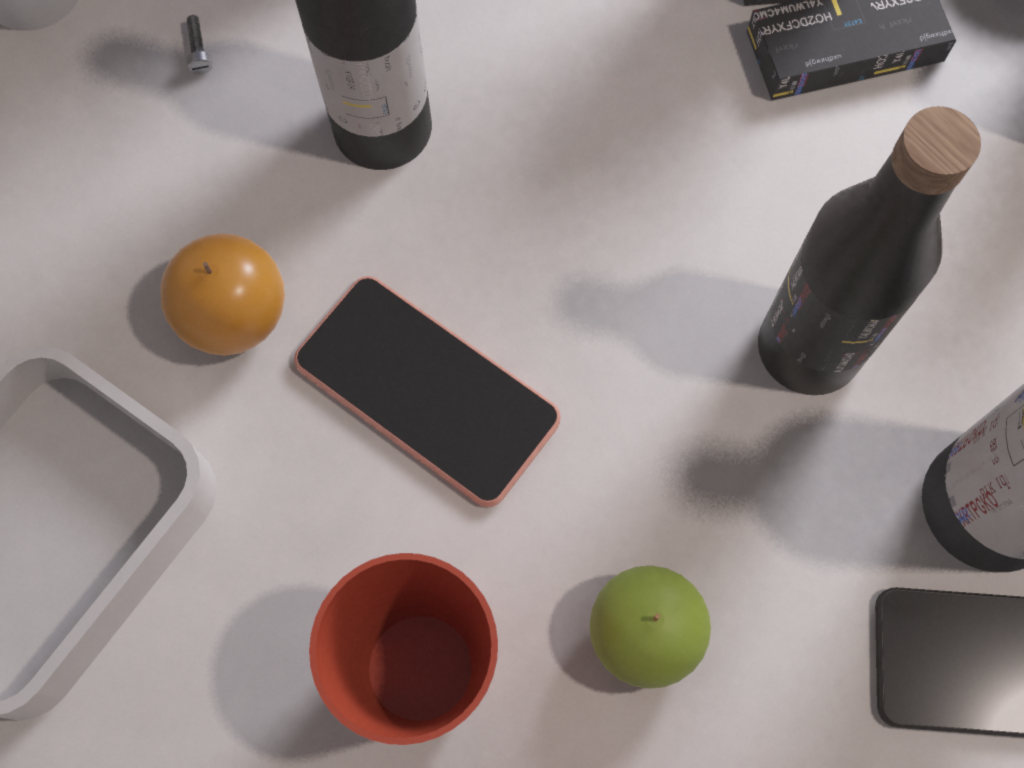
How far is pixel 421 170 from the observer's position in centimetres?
73.8

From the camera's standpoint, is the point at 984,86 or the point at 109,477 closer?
the point at 109,477

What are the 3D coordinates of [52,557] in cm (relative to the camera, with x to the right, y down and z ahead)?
(-24.6, 9.3, 66.3)

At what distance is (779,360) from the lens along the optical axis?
2.204 feet

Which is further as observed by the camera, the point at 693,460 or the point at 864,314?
the point at 693,460

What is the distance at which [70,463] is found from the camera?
0.679m

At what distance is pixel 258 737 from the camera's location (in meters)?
0.635

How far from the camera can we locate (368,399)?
0.684 meters

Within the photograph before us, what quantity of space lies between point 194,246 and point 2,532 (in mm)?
186

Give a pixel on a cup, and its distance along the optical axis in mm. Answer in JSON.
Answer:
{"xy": [403, 648], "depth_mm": 645}

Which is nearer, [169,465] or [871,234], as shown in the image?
[871,234]

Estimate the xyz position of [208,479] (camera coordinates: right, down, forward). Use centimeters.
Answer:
(-16.2, 5.1, 66.0)

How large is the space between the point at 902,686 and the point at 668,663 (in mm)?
131

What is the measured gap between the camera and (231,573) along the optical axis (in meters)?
0.662

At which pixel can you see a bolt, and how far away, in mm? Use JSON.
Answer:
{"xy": [197, 54], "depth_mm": 747}

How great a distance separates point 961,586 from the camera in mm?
657

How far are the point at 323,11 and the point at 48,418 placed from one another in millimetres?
274

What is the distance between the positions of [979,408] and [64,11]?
1.960ft

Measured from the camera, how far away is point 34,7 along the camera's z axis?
74.6 cm
